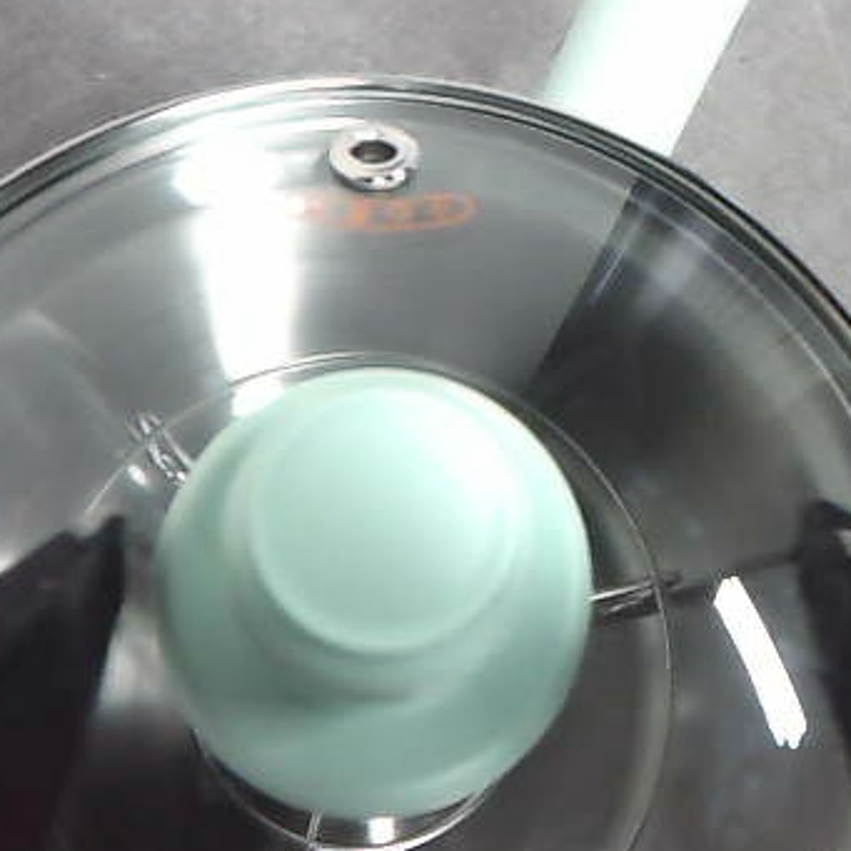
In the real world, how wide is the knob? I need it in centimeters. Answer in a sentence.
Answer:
The estimated width of the knob is 4.7cm.
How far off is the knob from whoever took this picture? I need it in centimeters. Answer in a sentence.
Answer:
From the lens, the knob is about 10.9cm away.
